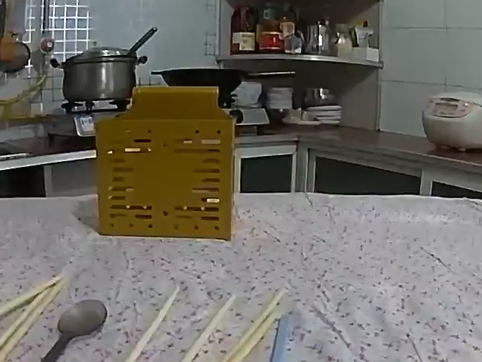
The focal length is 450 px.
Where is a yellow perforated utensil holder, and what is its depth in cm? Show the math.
Location: (167, 154)
Opposite edges: (96, 161), (233, 163)
Size in the image = √((233 - 96)² + (163 - 161)²) = 137 px
True size ≈ 15.2 cm
Distance from the camera = focal length · true size / size in the image = 450 · 15.2 / 137 = 49.9 cm
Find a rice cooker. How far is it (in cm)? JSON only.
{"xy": [461, 121], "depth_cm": 131.7}
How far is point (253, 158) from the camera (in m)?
1.522
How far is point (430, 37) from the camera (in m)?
1.673
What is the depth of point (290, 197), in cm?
66.7
